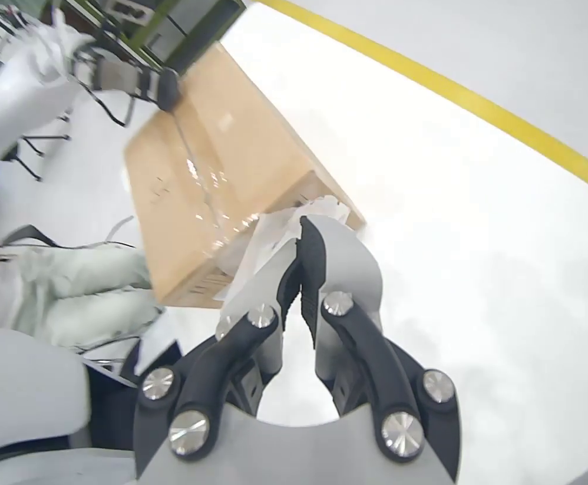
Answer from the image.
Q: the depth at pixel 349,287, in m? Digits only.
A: 0.090
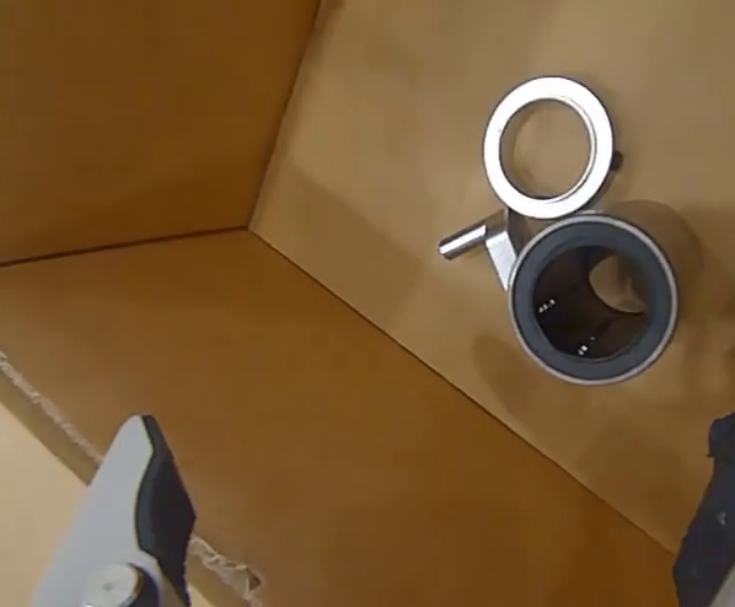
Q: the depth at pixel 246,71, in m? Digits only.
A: 0.264
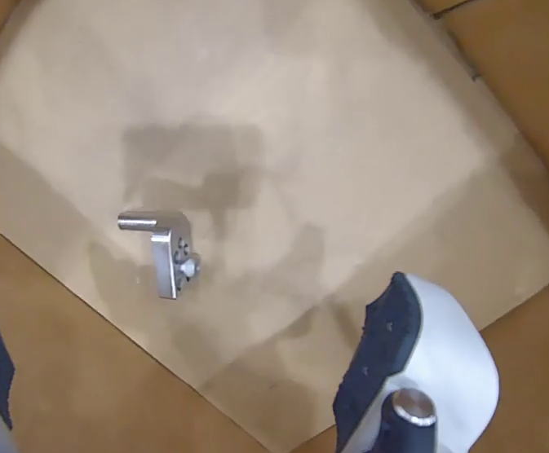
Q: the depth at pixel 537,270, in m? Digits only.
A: 0.228
